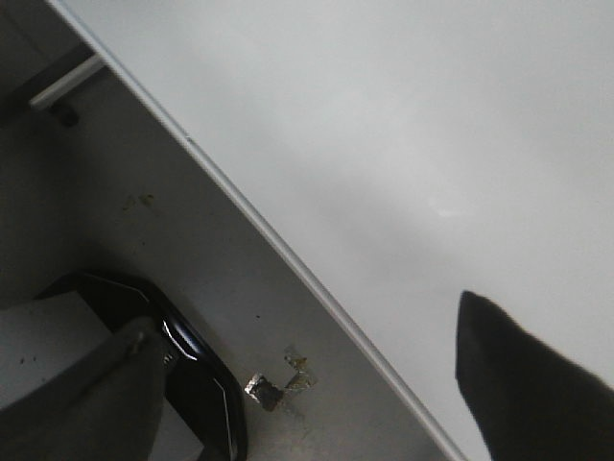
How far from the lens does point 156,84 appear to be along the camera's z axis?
456 mm

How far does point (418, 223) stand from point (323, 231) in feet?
0.303

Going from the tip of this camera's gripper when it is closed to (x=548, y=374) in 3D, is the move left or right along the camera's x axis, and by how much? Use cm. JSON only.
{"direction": "right", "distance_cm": 3.8}

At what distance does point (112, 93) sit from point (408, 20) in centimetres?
109.6

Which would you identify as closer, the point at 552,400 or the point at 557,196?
the point at 552,400

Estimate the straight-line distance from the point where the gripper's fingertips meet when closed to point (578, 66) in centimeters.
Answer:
20.1

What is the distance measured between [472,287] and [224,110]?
0.806ft

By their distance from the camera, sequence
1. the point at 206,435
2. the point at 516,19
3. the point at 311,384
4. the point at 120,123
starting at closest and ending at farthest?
the point at 516,19 < the point at 206,435 < the point at 311,384 < the point at 120,123

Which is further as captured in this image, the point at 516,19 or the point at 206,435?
the point at 206,435

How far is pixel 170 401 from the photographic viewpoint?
0.875 meters

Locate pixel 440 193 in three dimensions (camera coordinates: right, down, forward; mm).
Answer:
(87, -17, 302)

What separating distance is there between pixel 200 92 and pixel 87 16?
166 millimetres

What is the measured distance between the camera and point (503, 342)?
0.092m

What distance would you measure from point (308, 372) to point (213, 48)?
2.712 feet

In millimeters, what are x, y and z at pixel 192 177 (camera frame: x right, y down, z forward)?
(-274, -104, 1161)

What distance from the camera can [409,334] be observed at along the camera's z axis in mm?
373

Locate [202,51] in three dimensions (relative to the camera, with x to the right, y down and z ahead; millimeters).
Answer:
(-84, -139, 393)

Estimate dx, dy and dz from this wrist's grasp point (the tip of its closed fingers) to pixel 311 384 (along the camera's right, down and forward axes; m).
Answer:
(0.013, 0.332, 0.931)

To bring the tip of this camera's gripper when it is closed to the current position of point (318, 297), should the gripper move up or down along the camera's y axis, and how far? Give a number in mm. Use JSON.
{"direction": "down", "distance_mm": 38}

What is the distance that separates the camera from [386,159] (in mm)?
320

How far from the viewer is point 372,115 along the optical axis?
313mm

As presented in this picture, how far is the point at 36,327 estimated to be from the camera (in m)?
0.724

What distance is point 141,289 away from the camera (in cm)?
101.5

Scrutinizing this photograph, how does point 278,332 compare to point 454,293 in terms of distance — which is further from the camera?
point 278,332

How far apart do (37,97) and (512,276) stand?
1.195 m

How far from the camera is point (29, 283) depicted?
1068mm

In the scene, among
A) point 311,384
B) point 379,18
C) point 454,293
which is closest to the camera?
point 379,18
